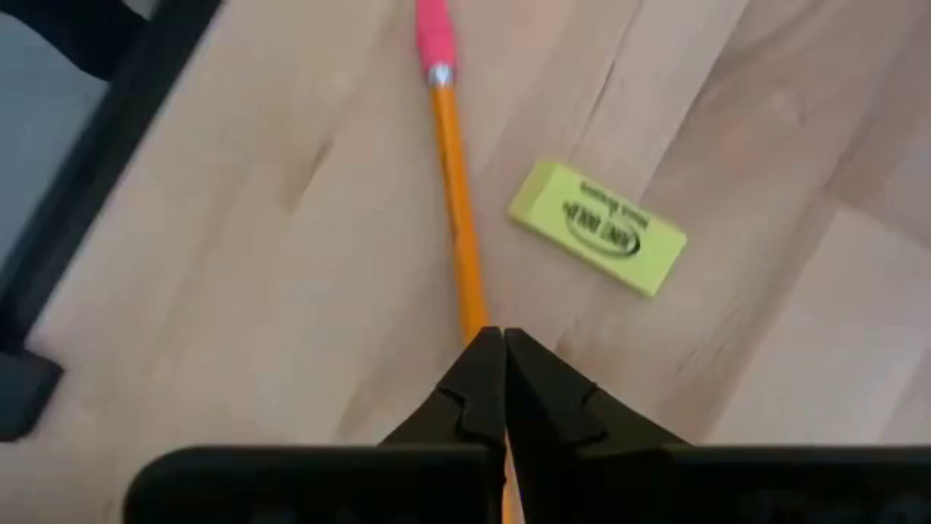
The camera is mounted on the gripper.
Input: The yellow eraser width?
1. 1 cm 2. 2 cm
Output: 2
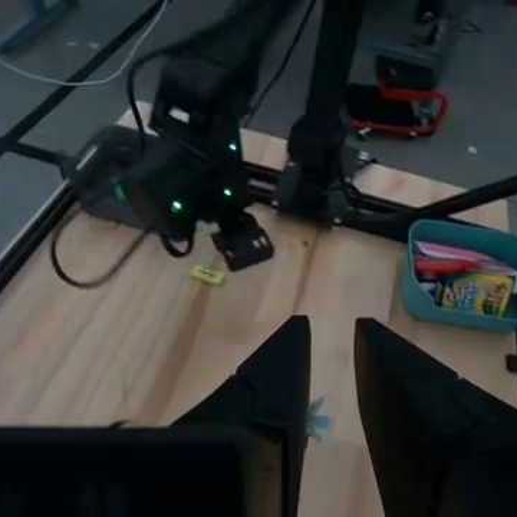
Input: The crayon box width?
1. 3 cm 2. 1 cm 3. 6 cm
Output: 3
